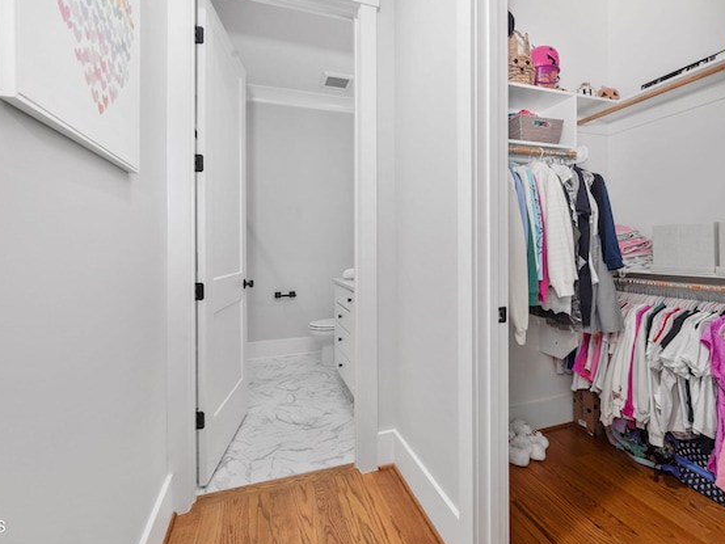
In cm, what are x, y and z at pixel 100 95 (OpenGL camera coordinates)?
(-63, 42, -90)

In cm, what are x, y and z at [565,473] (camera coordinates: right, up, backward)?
(99, -98, -171)

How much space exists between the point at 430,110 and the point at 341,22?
154 cm

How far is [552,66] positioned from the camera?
184 cm

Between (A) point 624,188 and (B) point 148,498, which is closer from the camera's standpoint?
(B) point 148,498

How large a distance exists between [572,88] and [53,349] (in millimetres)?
2670

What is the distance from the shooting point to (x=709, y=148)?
5.51 feet

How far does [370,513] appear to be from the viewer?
4.87 ft

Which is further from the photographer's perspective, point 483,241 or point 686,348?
point 686,348

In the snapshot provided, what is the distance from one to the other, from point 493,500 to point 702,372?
1.07 meters

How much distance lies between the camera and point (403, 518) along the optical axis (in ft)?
4.74

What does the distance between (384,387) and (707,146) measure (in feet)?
6.54

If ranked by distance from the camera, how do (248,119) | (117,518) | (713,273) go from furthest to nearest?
1. (248,119)
2. (713,273)
3. (117,518)

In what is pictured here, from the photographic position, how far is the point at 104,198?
3.20ft

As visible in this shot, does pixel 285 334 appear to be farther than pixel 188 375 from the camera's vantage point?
Yes

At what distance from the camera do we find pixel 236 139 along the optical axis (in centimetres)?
217

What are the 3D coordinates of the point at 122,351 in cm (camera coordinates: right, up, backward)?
(-68, -23, -107)

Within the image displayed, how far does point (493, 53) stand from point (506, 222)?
1.72 feet

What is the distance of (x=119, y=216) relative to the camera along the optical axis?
1.07m

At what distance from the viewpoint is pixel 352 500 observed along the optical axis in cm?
157

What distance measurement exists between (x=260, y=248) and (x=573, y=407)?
117 inches

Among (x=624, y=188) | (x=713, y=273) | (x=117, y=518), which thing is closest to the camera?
(x=117, y=518)

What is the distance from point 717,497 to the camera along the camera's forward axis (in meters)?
1.46
